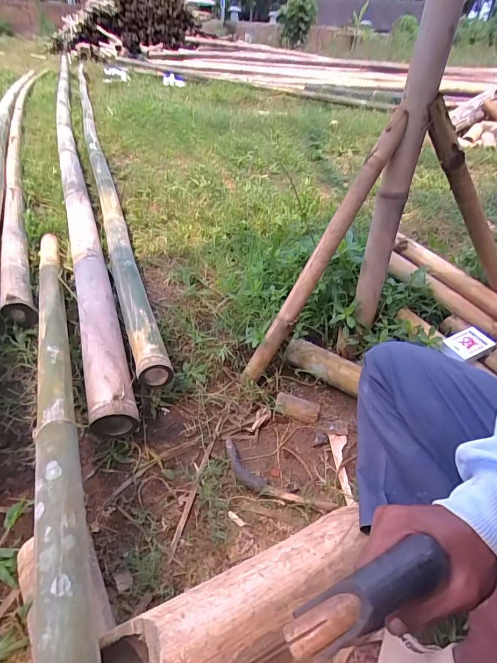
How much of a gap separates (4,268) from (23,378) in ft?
1.100

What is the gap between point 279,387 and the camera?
2.720 ft

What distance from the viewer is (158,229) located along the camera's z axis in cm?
118.9

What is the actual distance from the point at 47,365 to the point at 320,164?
1446 mm

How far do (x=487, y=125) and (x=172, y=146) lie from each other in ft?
5.802

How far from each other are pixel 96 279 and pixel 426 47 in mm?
773

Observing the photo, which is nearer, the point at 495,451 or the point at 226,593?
the point at 495,451

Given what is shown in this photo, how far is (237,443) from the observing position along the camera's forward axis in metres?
0.726

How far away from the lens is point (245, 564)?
0.431 meters

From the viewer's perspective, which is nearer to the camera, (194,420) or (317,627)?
(317,627)

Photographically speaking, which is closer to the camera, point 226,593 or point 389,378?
point 226,593

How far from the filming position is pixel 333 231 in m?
0.708

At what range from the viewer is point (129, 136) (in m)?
1.832

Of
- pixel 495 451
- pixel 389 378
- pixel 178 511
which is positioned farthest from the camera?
pixel 178 511

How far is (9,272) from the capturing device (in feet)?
3.013

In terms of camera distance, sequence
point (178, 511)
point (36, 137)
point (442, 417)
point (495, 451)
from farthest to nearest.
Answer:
point (36, 137) > point (178, 511) > point (442, 417) > point (495, 451)

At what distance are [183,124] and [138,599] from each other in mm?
2139

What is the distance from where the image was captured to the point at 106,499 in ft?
2.040

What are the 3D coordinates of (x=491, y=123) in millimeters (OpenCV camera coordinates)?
(1380, -1179, 2131)

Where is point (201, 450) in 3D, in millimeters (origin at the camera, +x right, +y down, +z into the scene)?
(-86, 221, 699)

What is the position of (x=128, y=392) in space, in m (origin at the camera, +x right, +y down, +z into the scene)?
(-0.208, 0.106, 0.652)

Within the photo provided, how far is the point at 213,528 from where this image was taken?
59.3 centimetres
